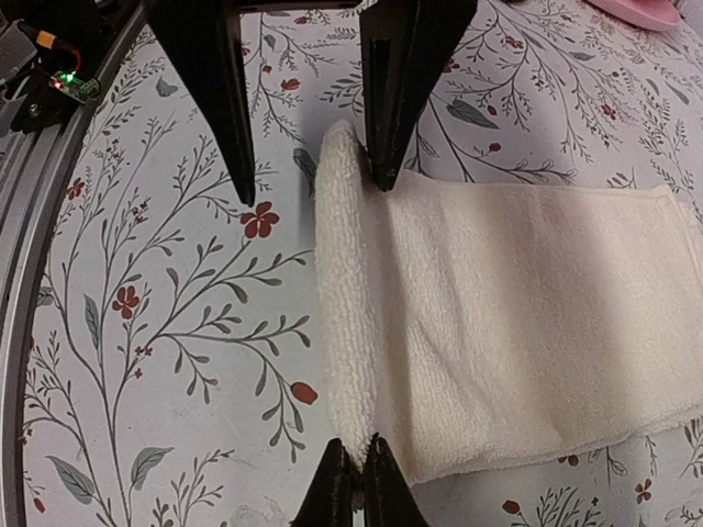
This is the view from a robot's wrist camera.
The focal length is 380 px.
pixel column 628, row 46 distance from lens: 26.0 centimeters
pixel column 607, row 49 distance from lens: 25.2 centimeters
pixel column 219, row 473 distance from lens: 12.8 centimeters
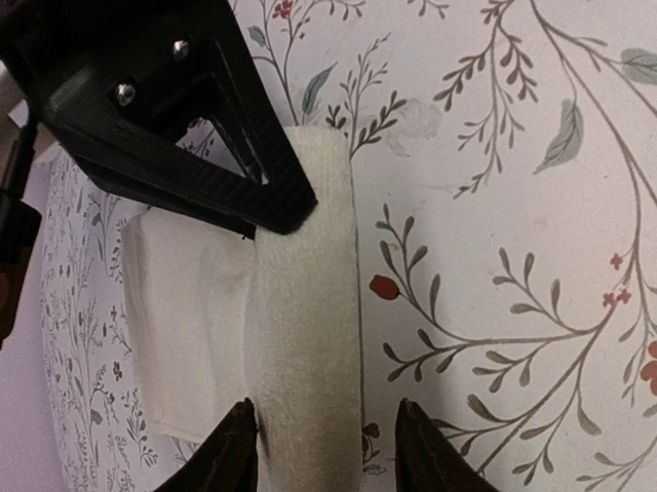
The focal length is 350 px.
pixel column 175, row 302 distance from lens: 16.8 centimeters
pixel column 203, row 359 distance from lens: 15.4 centimeters
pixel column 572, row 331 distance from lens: 8.2 centimeters
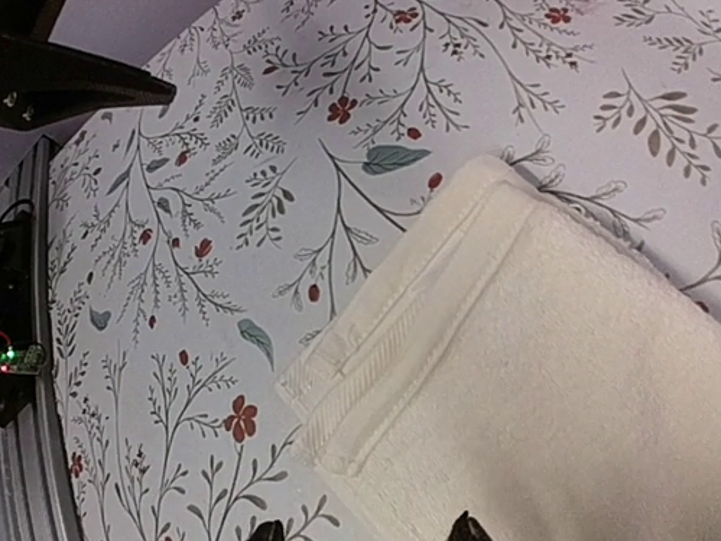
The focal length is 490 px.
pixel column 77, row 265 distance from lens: 31.3 centimeters
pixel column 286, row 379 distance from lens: 19.5 centimeters
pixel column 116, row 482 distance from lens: 22.2 centimeters
